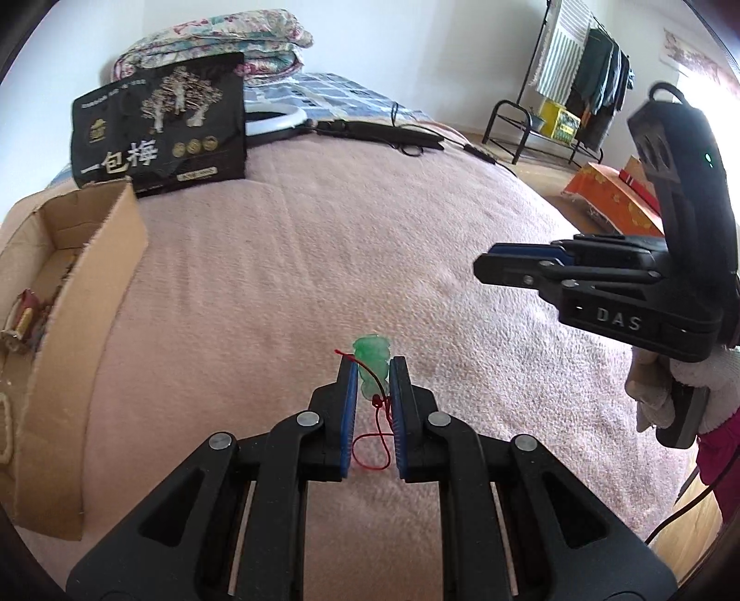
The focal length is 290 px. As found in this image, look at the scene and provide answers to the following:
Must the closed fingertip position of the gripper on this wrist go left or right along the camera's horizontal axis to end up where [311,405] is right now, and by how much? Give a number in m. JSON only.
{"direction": "left", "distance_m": 0.020}

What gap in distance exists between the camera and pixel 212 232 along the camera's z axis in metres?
0.216

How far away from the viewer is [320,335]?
172mm

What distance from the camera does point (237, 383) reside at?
0.462 feet

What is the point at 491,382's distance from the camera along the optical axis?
0.552 ft

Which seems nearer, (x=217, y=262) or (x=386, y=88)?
(x=217, y=262)

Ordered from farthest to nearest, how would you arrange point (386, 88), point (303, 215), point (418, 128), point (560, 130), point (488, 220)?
1. point (560, 130)
2. point (386, 88)
3. point (418, 128)
4. point (488, 220)
5. point (303, 215)

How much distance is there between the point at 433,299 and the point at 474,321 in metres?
0.035

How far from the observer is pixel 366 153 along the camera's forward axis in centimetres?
37.6

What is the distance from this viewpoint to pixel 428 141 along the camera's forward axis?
41.8 centimetres

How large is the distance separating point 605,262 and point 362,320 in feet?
0.544

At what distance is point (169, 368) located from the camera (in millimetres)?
135

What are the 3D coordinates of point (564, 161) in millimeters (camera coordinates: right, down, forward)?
(1877, -1267, 2078)

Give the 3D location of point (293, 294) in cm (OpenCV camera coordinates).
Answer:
(-5.2, 0.2, 18.9)

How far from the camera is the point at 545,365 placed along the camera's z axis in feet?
0.603

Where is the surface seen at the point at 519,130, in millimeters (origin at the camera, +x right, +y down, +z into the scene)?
(1180, -1286, 1785)

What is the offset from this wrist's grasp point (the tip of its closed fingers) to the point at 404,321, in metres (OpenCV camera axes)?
(0.022, -0.015, 0.059)

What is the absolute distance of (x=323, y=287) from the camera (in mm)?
197

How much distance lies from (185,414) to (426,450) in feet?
0.425

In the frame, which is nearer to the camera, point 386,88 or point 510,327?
point 510,327

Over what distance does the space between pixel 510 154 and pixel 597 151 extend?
3.514 ft

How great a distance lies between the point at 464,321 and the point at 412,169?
0.248 metres

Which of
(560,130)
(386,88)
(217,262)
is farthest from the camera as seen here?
(560,130)

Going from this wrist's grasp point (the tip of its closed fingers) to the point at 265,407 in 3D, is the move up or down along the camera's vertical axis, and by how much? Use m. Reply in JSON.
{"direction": "down", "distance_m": 0.027}

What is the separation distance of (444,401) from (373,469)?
2.30 inches

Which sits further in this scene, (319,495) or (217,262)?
(217,262)

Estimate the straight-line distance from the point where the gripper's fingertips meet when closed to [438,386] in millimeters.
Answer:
57
